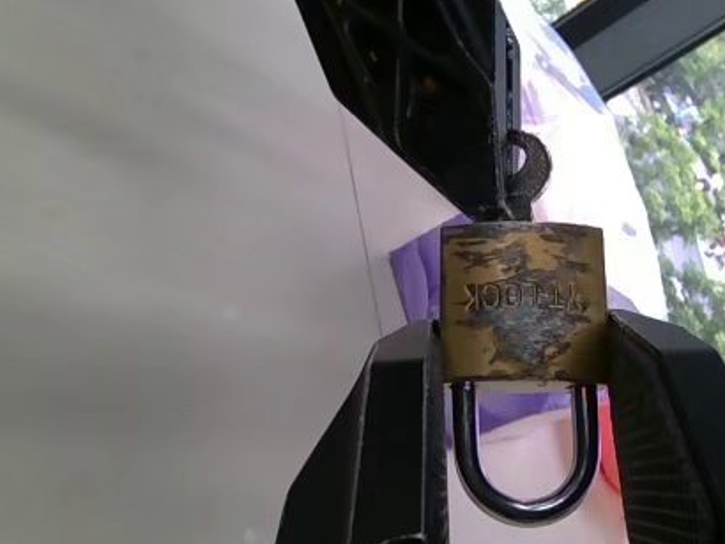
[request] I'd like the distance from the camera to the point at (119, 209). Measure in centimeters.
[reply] 23.5
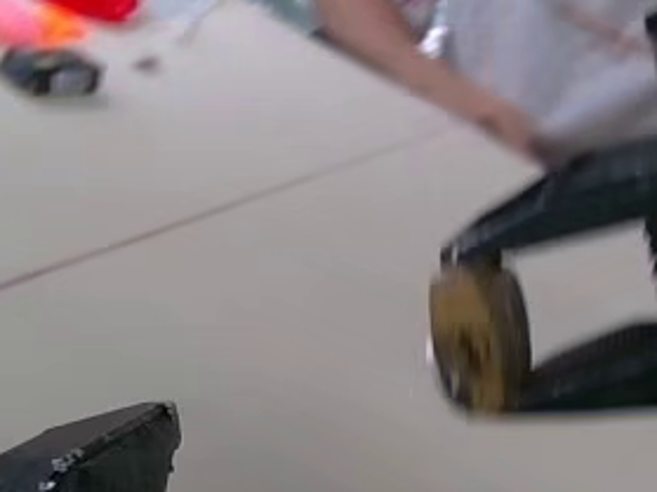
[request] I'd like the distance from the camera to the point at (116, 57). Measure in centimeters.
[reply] 60.6
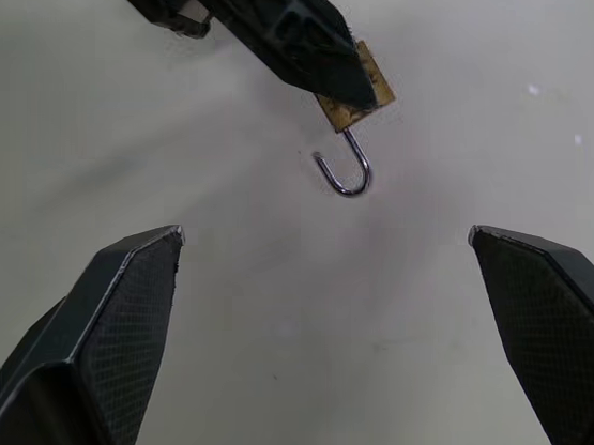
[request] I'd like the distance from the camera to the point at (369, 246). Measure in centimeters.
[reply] 16.4
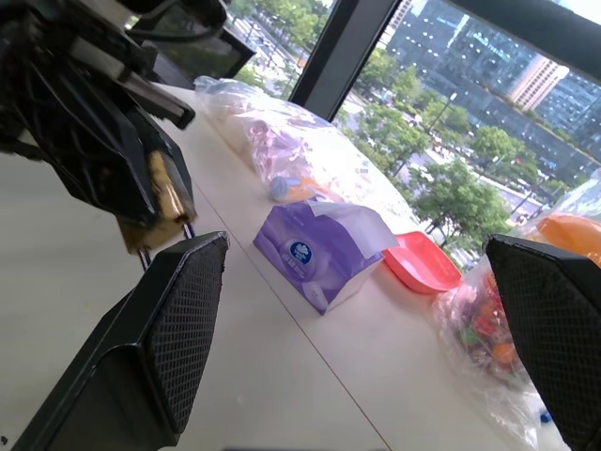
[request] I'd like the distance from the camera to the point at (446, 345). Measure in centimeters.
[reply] 43.2
